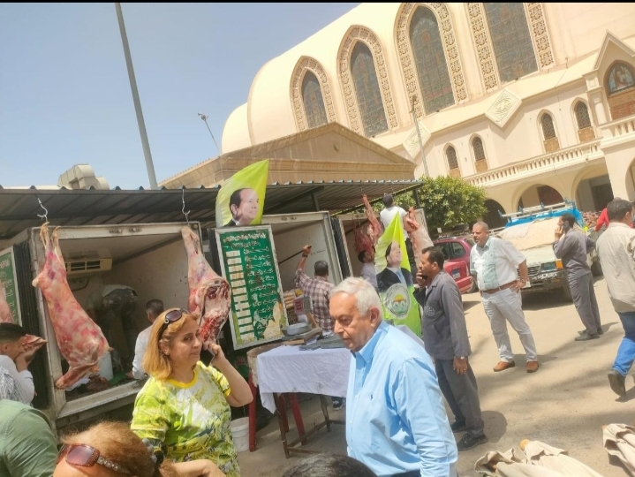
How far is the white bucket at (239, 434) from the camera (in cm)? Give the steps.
Edges: (239, 417), (239, 452)
Real size ≈ 38.7 cm
Size in the image = 452 - 417 = 35 px
Focal length ≈ 470 px
Distance from the camera = focal length · real size / size in the image = 470 · 38.7 / 35 = 519.7 cm
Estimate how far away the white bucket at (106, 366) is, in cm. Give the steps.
Edges: (105, 352), (107, 381)
Real size ≈ 36.5 cm
Size in the image = √((107 - 105)² + (381 - 352)²) = 29 px
Distance from the camera = focal length · real size / size in the image = 470 · 36.5 / 29 = 591.6 cm
